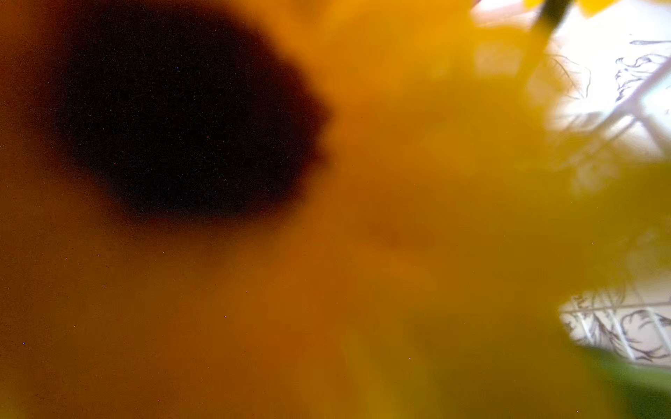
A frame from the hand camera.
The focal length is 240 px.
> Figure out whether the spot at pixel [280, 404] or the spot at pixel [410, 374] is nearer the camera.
spot at pixel [280, 404]
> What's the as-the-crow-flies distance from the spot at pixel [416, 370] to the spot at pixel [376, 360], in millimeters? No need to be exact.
23
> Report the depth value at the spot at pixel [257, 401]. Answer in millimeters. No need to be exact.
47
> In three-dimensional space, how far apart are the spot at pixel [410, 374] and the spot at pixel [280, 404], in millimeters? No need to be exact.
42
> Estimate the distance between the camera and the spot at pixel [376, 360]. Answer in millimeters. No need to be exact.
50
